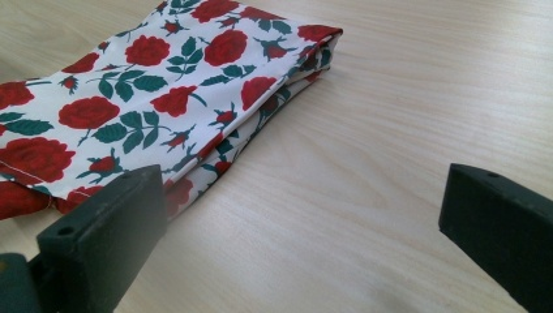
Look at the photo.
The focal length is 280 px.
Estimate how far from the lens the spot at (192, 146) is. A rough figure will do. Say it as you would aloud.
sixteen centimetres
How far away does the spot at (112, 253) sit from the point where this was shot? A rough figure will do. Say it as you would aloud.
six centimetres
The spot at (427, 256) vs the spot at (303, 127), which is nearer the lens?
the spot at (427, 256)
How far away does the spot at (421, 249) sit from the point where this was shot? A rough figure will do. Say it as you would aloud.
thirteen centimetres
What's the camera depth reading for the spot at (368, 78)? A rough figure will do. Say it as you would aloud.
twenty-two centimetres
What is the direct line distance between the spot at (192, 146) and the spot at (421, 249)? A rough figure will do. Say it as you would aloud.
thirteen centimetres
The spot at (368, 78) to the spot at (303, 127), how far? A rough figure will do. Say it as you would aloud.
seven centimetres
